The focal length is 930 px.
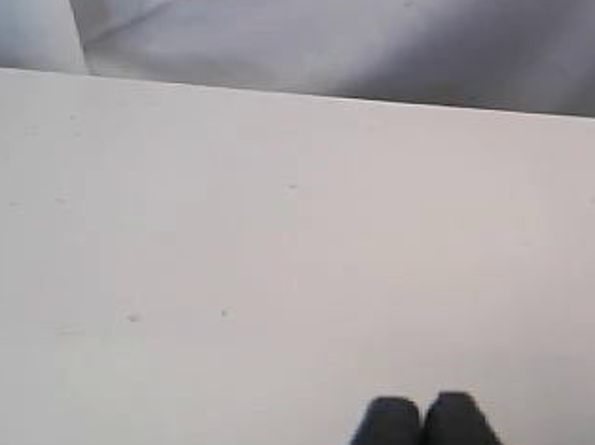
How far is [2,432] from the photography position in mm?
404

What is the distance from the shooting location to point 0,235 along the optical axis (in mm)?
542

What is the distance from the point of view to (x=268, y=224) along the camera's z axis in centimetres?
54.6

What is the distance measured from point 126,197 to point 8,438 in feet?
0.68

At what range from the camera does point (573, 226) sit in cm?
53.8

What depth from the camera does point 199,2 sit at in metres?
0.90

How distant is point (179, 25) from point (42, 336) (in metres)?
0.51

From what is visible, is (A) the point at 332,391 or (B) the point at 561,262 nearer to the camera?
(A) the point at 332,391

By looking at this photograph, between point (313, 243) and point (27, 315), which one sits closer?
point (27, 315)

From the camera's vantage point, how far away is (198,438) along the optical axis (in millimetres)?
396

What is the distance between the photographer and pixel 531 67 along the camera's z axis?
862mm

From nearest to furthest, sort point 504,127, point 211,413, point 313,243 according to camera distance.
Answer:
point 211,413 < point 313,243 < point 504,127

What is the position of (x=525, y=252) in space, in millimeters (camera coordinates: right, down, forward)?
(128, 17, 515)

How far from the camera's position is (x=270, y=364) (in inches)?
17.17

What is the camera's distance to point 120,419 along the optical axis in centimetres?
40.8

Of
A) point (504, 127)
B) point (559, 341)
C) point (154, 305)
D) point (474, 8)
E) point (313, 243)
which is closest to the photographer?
point (559, 341)

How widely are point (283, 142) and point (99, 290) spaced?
19.5cm

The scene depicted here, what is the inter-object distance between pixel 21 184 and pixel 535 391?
34.2 centimetres

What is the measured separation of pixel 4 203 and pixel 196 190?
0.355 feet

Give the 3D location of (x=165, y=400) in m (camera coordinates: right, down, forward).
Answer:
(-0.057, 0.078, 0.418)

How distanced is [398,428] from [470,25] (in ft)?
2.58

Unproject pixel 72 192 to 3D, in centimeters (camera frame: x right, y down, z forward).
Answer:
(-13.3, -1.8, 58.4)

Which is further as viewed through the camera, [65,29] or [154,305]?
[65,29]
